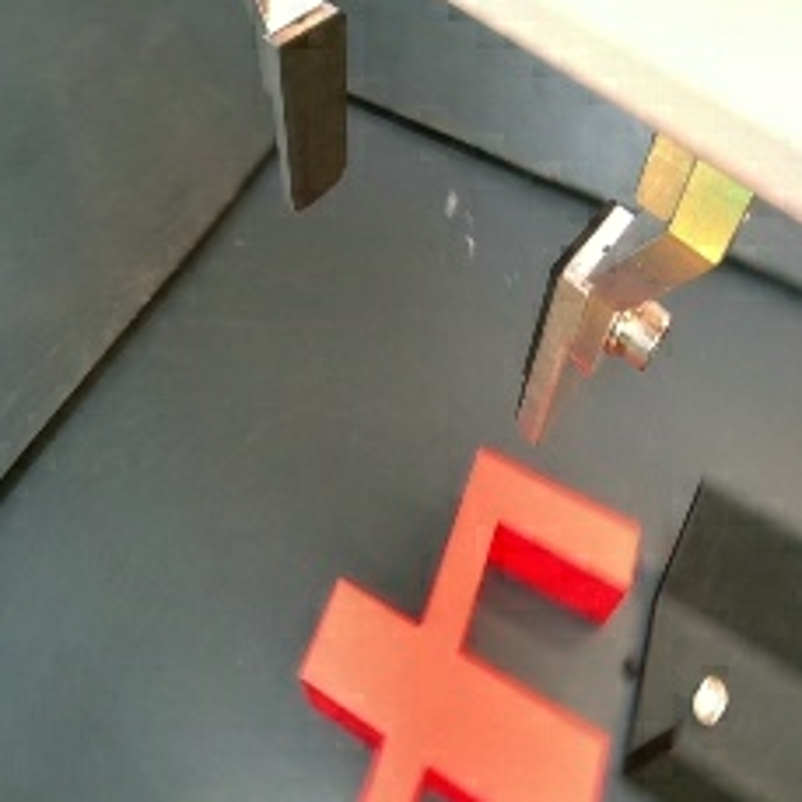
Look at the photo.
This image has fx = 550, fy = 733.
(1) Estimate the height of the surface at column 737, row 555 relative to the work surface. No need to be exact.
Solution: about 1 inch
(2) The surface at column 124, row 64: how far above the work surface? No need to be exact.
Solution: about 3 inches
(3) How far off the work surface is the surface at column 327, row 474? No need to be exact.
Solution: about 0 inches
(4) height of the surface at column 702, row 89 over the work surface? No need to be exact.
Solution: about 8 inches
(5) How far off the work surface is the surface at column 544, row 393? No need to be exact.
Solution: about 5 inches
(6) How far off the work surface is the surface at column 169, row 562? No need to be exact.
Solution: about 0 inches
